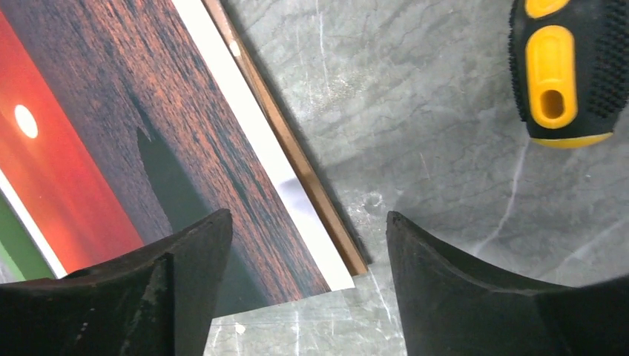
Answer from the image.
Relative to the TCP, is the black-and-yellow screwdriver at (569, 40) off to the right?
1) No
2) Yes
2)
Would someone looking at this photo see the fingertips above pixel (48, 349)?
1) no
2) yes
2)
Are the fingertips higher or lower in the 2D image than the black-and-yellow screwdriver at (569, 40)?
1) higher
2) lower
2)
